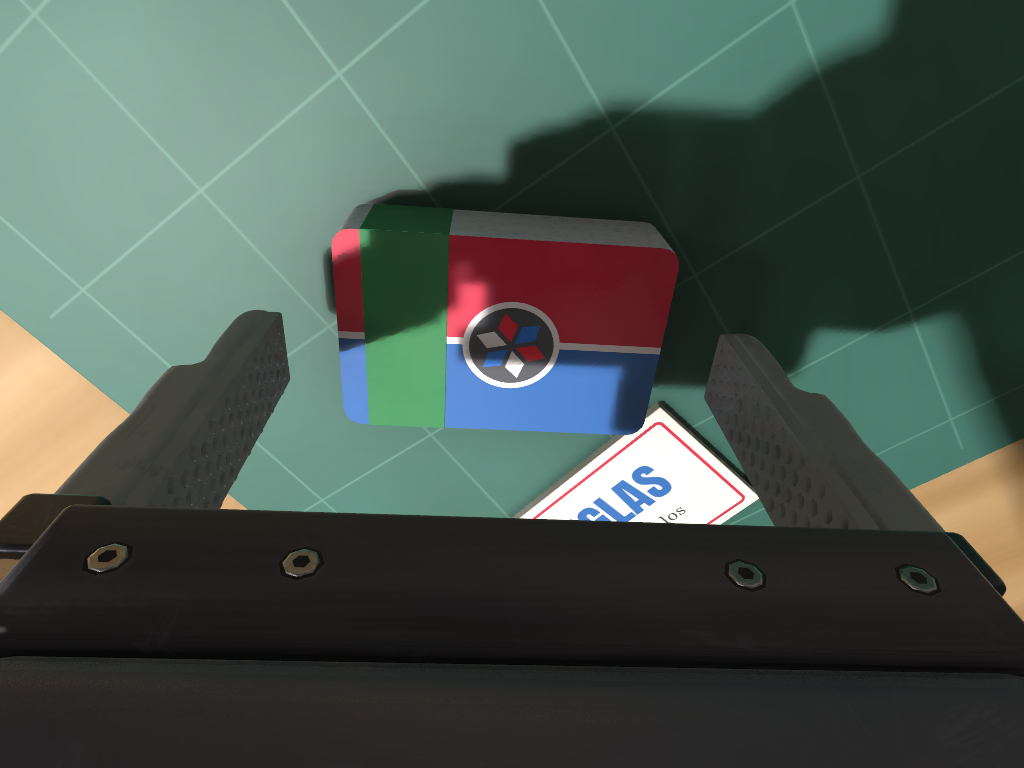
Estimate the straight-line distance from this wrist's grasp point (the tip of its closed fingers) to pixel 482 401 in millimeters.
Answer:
21

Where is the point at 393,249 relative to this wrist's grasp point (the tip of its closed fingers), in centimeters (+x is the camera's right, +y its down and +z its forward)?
(-2.7, -2.6, -0.8)

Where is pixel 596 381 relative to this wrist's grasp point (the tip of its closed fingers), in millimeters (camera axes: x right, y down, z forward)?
(26, 7, 14)

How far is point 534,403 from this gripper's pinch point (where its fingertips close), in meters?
0.023

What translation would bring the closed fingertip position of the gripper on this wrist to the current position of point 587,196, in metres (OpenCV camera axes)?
(0.023, -0.045, 0.010)

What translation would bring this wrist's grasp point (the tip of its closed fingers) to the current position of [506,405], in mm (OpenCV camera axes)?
(1, 13, 17)

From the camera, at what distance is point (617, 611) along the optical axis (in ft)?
0.218

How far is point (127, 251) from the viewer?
0.581 feet

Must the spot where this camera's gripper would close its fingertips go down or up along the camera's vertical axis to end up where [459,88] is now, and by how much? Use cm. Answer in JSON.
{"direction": "up", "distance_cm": 6.8}

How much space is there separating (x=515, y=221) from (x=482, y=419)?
0.057 meters

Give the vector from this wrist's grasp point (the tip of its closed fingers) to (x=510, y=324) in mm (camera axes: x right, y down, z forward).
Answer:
(2, -9, 4)

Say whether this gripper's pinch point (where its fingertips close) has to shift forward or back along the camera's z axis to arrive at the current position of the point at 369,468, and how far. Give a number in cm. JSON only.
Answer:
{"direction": "forward", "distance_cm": 5.6}

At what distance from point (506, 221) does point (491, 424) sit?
5.8 cm

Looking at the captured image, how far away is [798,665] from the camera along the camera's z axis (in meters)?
0.064

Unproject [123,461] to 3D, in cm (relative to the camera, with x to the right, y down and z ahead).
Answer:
(-6.3, 1.3, 10.1)

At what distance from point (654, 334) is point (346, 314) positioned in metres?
0.083

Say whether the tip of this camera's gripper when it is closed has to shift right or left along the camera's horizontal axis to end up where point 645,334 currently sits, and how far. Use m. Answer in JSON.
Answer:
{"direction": "right", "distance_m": 0.039}

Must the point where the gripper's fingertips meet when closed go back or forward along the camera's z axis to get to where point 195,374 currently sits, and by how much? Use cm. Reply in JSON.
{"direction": "back", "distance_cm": 3.9}

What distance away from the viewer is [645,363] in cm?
17.5

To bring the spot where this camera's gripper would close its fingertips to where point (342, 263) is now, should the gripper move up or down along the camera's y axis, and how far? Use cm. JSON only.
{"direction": "up", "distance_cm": 2.3}
